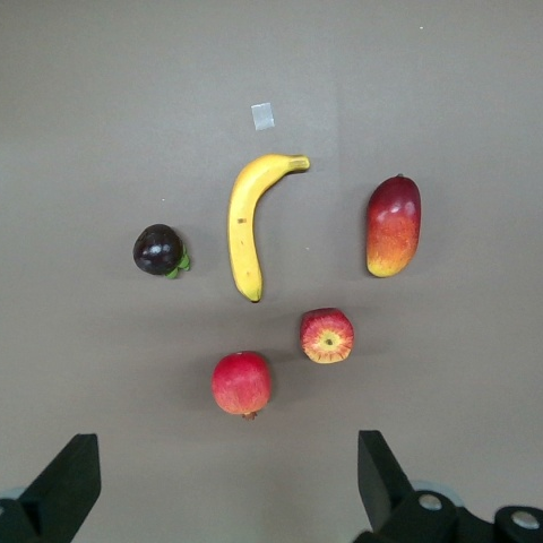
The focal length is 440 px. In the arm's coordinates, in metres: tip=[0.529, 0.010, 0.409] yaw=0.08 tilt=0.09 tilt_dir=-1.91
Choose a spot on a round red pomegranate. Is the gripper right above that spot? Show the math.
Round red pomegranate: at (241, 378)
Going straight down, the gripper lands at: (263, 268)
Offset right in the picture ≈ -0.027 m
Offset up in the picture ≈ -0.126 m
Picture right, in the arm's axes = (cos(yaw), sin(yaw)) = (cos(0.08), sin(0.08)) = (0.997, 0.080)
Picture up, in the arm's axes = (-sin(yaw), cos(yaw)) = (-0.080, 0.997)
Move = offset right × picture right + offset up × picture up = -0.027 × (0.997, 0.080) + (-0.126) × (-0.080, 0.997) = (-0.017, -0.128) m
Target = tip + move = (0.529, 0.010) + (-0.017, -0.128) = (0.512, -0.118) m
Length of the move = √((-0.017)² + (-0.128)²) = 0.129 m
Lined up (within 0.02 m)? 0.129 ≥ 0.02, so no
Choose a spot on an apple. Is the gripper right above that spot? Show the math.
Apple: at (327, 330)
Going straight down, the gripper lands at: (263, 268)
Offset right in the picture ≈ 0.078 m
Offset up in the picture ≈ -0.067 m
Picture right, in the arm's axes = (cos(yaw), sin(yaw)) = (cos(0.08), sin(0.08)) = (0.997, 0.080)
Picture up, in the arm's axes = (-sin(yaw), cos(yaw)) = (-0.080, 0.997)
Move = offset right × picture right + offset up × picture up = 0.078 × (0.997, 0.080) + (-0.067) × (-0.080, 0.997) = (0.083, -0.061) m
Target = tip + move = (0.529, 0.010) + (0.083, -0.061) = (0.612, -0.051) m
Length of the move = √(0.083² + (-0.061)²) = 0.103 m
Lined up (within 0.02 m)? 0.103 ≥ 0.02, so no
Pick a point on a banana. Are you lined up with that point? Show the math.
Banana: at (264, 172)
Going straight down, the gripper lands at: (263, 268)
Offset right in the picture ≈ 0.004 m
Offset up in the picture ≈ 0.121 m
Picture right, in the arm's axes = (cos(yaw), sin(yaw)) = (cos(0.08), sin(0.08)) = (0.997, 0.080)
Picture up, in the arm's axes = (-sin(yaw), cos(yaw)) = (-0.080, 0.997)
Move = offset right × picture right + offset up × picture up = 0.004 × (0.997, 0.080) + 0.121 × (-0.080, 0.997) = (-0.006, 0.121) m
Target = tip + move = (0.529, 0.010) + (-0.006, 0.121) = (0.523, 0.131) m
Length of the move = √((-0.006)² + 0.121²) = 0.121 m
Lined up (within 0.02 m)? 0.121 ≥ 0.02, so no
